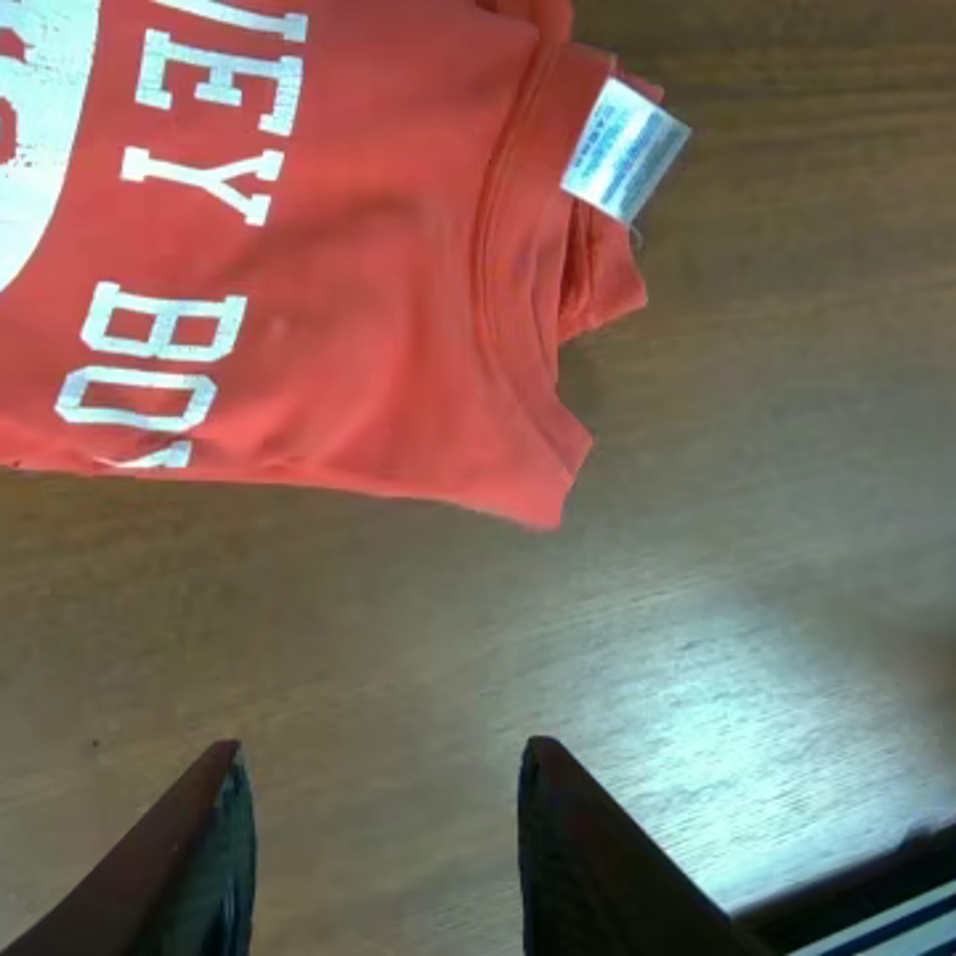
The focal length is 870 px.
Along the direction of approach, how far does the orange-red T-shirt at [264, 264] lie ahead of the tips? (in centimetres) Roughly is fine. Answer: 18 cm
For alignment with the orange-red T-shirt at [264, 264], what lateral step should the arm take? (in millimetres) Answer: 36 mm to the left
